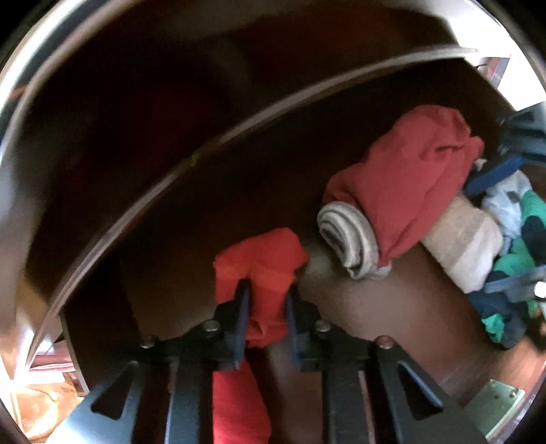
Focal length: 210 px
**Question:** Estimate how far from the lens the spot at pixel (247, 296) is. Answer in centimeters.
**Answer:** Roughly 10.3 cm.

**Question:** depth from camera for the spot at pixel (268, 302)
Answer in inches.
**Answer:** Looks like 4.1 in.

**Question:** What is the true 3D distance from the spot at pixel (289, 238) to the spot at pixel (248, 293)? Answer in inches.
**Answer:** Roughly 1.5 in in a straight line.

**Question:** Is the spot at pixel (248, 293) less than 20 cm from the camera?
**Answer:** yes

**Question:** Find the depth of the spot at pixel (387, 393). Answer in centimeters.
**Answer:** Approximately 4.0 cm.

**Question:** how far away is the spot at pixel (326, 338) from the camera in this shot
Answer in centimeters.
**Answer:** It's about 7.0 cm away.

